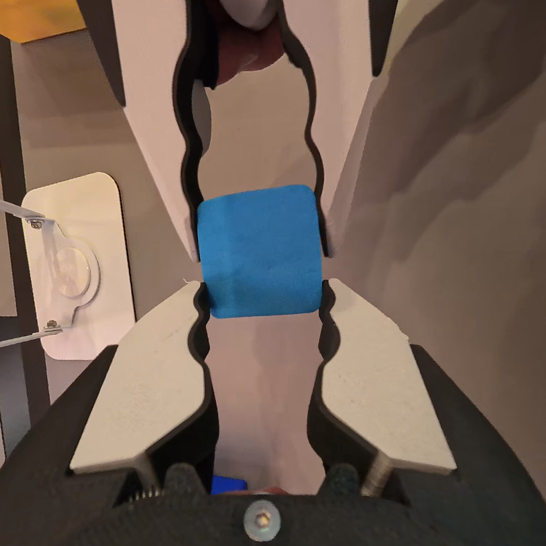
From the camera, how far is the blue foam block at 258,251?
Roughly 4.9 inches.
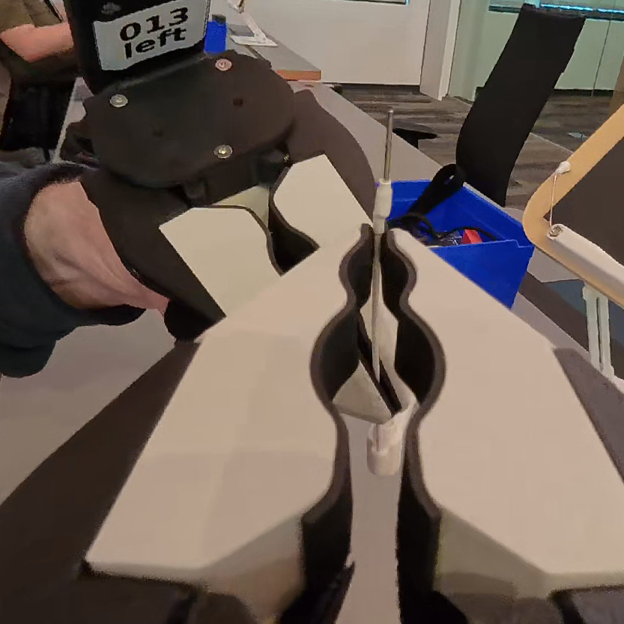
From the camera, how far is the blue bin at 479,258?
Roughly 24.9 inches.
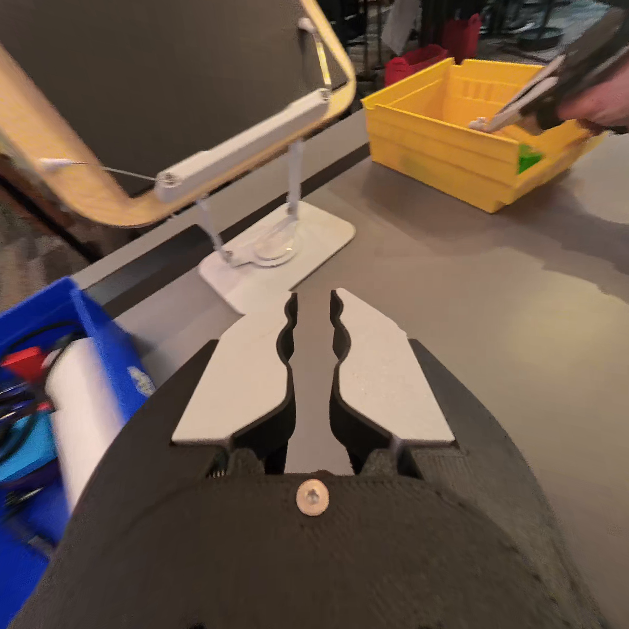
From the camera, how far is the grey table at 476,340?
Roughly 11.1 inches.
